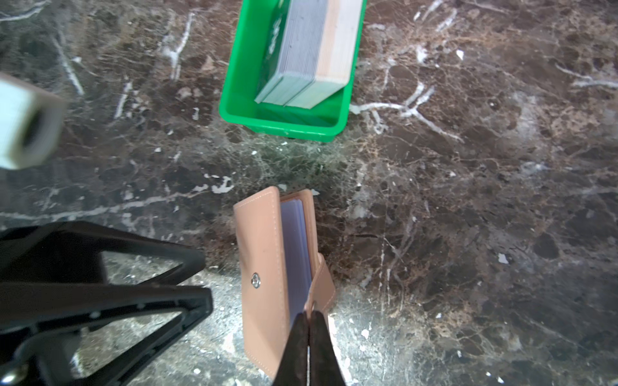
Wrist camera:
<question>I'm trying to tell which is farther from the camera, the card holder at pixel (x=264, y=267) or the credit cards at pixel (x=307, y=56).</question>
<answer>The credit cards are farther.</answer>
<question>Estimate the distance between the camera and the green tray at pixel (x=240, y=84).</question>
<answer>Estimated at 17.4 centimetres.</answer>
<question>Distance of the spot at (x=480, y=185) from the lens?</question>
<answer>Approximately 16.9 centimetres.</answer>
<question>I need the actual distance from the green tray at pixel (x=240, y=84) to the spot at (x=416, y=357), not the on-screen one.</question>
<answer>My estimate is 24.0 centimetres.</answer>
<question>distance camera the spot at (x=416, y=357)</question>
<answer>That's 16.2 centimetres.</answer>
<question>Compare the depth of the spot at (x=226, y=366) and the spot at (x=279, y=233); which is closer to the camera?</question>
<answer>The spot at (x=279, y=233), I think.</answer>
